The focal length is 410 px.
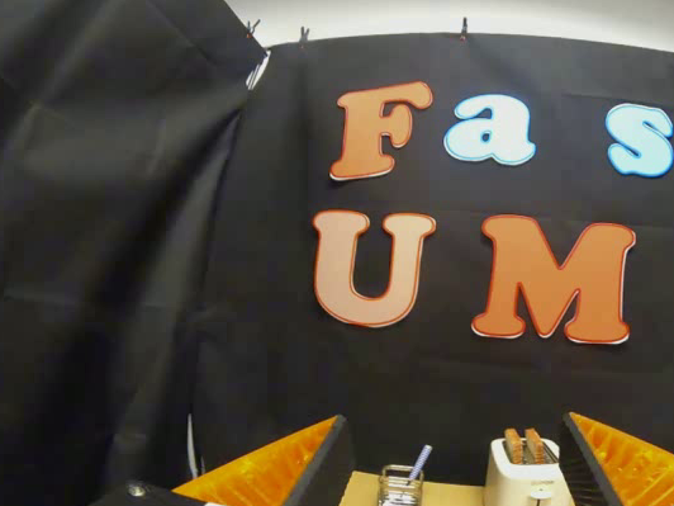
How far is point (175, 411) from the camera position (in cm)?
89.2

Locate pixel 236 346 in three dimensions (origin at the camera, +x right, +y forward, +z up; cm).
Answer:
(-25.3, 96.3, -25.2)

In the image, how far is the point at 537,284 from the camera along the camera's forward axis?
76.3cm

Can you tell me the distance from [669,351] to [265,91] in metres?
1.31

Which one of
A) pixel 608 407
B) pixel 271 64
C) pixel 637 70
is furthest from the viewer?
pixel 271 64

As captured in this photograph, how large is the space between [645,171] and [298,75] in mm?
1008

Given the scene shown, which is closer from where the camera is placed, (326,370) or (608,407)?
(608,407)

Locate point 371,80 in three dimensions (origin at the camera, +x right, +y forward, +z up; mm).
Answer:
(70, 1061, 544)

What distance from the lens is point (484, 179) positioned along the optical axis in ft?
2.84

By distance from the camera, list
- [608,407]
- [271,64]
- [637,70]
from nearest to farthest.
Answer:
[608,407], [637,70], [271,64]

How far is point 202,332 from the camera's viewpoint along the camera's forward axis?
0.98 metres

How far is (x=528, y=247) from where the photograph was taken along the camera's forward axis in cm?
78.6

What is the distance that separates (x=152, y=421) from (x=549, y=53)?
1.45 m

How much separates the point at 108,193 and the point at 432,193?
729 millimetres

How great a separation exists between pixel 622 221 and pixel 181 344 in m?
1.06

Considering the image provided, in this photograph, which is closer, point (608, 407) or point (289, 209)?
point (608, 407)

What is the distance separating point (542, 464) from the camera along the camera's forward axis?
1.614 feet

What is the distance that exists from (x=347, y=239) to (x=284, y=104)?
0.51 m

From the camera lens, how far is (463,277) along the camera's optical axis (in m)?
0.83

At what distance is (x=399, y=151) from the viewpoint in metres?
0.96

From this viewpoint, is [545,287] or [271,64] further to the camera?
[271,64]

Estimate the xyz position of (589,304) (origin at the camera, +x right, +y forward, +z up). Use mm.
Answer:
(498, 714, -125)

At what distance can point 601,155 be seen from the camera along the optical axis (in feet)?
2.55
